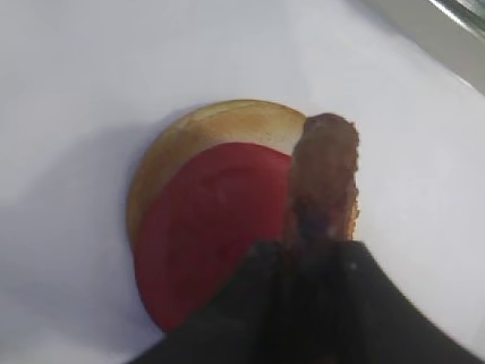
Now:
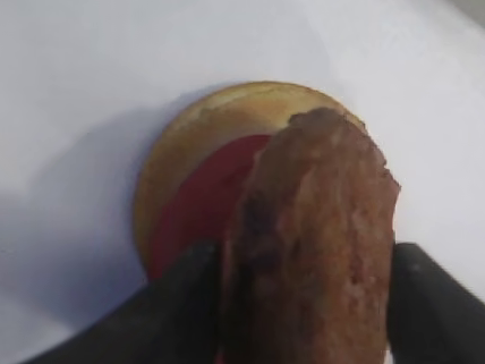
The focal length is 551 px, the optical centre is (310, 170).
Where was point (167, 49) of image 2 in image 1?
[161, 70]
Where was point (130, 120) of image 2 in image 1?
[126, 131]
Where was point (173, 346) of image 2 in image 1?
on the gripper
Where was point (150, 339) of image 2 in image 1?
on the gripper
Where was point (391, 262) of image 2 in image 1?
on the gripper
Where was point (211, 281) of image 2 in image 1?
on the gripper
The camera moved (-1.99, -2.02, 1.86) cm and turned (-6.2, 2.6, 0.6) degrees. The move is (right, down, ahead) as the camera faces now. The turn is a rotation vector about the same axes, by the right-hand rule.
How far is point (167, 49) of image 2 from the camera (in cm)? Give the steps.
In image 1: (161, 70)
Lens distortion: small
With the camera's turn undone = (161, 70) rotated by (6.2, -2.6, -0.6) degrees = (128, 7)
Disparity in y = 7 − 49 = -42 px
Pixels from centre = 7 − 170 = -163 px
Depth = (focal length × move down − pixels from centre × move ahead) ÷ disparity = (551 × (-2.02) − (-163) × 1.86) ÷ (-42) = (-1113.02 − (-303.18)) ÷ (-42) = -809.84 ÷ (-42) = 19.3 cm
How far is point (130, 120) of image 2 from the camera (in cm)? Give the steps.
In image 1: (126, 131)
Lens distortion: small
With the camera's turn undone = (126, 131) rotated by (6.2, -2.6, -0.6) degrees = (94, 71)
Disparity in y = 71 − 120 = -49 px
Pixels from centre = 71 − 170 = -99 px
Depth = (focal length × move down − pixels from centre × move ahead) ÷ disparity = (551 × (-2.02) − (-99) × 1.86) ÷ (-49) = (-1113.02 − (-184.14)) ÷ (-49) = -928.88 ÷ (-49) = 19.0 cm
